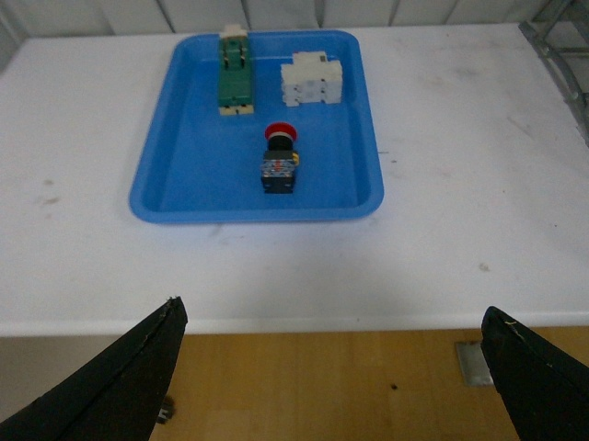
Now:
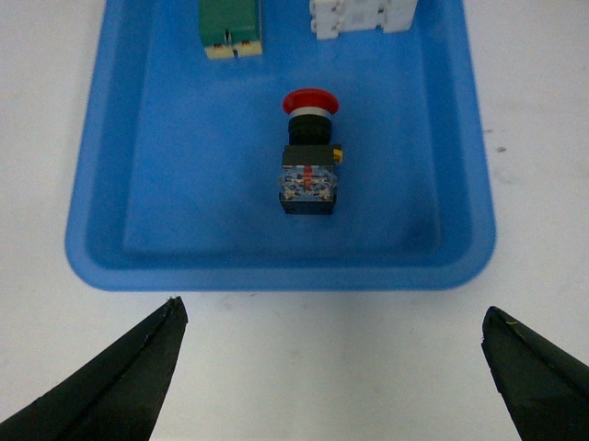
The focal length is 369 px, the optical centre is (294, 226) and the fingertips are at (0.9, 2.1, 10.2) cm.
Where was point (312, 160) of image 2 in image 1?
[280, 157]
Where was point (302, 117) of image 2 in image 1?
[276, 137]
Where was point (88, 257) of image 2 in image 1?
[143, 205]
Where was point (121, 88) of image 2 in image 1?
[169, 124]
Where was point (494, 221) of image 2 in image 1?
[383, 185]
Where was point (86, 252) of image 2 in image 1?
[142, 202]
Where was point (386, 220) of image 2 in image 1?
[326, 196]
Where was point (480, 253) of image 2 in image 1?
[376, 199]
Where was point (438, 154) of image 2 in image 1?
[355, 161]
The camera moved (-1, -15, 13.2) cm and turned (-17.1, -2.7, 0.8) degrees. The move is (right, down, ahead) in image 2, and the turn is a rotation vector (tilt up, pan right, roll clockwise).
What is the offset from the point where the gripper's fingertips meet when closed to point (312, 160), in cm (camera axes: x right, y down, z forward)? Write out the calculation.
In image 1: (280, 157)
Lens distortion: small
With the camera's turn undone = (280, 157) rotated by (17.1, 2.7, -0.8) degrees = (295, 33)
Shift in y = 33 − 160 = -127 px
Pixels from centre = 33 − 226 = -193 px
Depth = (focal length × move down − pixels from centre × move ahead) / shift = (369 × (-15) − (-193) × 13.2) / (-127) = (-5535 − (-2547.6)) / (-127) = -2987.4 / (-127) = 23.5 cm
Right of the camera = (x − centre x) × depth / focal length = (312 − 294) × 23.5 / 369 = 1.1 cm
Down from the camera = (y − centre y) × depth / focal length = (160 − 226) × 23.5 / 369 = -4.2 cm
From the fingertips = (right, down, depth) − fingertips = (1.1, -4.2, 23.5) − (0.9, 2.1, 10.2) = (0.2, -6.3, 13.3) cm
Between the fingers? no
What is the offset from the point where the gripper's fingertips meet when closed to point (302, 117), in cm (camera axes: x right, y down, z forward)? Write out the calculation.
In image 1: (276, 137)
Lens distortion: small
With the camera's turn undone = (276, 137) rotated by (17.1, 2.7, -0.8) degrees = (290, 8)
Shift in y = 8 − 117 = -109 px
Pixels from centre = 8 − 226 = -218 px
Depth = (focal length × move down − pixels from centre × move ahead) / shift = (369 × (-15) − (-218) × 13.2) / (-109) = (-5535 − (-2877.6)) / (-109) = -2657.4 / (-109) = 24.4 cm
Right of the camera = (x − centre x) × depth / focal length = (302 − 294) × 24.4 / 369 = 0.5 cm
Down from the camera = (y − centre y) × depth / focal length = (117 − 226) × 24.4 / 369 = -7.2 cm
From the fingertips = (right, down, depth) − fingertips = (0.5, -7.2, 24.4) − (0.9, 2.1, 10.2) = (-0.4, -9.3, 14.2) cm
Between the fingers? no
